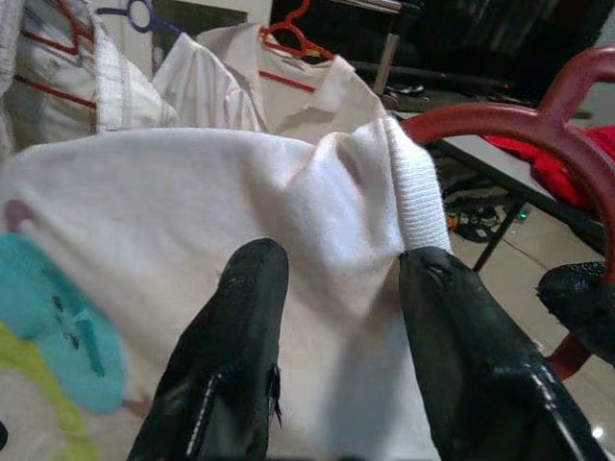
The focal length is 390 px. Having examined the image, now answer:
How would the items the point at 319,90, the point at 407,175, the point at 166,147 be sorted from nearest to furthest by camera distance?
the point at 407,175
the point at 166,147
the point at 319,90

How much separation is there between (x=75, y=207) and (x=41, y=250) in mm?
28

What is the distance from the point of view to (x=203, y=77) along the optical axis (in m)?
0.50

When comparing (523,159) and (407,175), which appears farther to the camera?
(523,159)

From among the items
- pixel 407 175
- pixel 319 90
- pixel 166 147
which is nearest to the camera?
pixel 407 175

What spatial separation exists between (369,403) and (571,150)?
0.276ft

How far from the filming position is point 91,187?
14.0cm

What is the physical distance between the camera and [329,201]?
105 mm

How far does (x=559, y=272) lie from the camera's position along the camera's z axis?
0.377 ft

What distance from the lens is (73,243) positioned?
0.15 meters

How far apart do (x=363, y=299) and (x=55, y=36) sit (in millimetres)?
544

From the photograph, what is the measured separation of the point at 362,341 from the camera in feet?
0.36

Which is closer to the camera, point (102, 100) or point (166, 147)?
point (166, 147)

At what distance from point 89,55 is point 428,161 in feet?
1.65

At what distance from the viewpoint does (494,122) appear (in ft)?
0.31

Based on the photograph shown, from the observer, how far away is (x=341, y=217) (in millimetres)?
106

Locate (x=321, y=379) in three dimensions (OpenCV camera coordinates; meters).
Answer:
(0.003, 0.044, 0.116)

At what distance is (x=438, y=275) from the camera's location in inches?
3.22

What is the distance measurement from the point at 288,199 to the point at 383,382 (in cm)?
5.8

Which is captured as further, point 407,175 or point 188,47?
point 188,47

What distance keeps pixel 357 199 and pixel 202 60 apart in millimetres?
463

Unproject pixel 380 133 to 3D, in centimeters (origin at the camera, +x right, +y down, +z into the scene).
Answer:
(1.8, -2.5, 10.0)

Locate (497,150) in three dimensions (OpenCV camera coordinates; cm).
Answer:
(36.2, -16.0, 75.4)
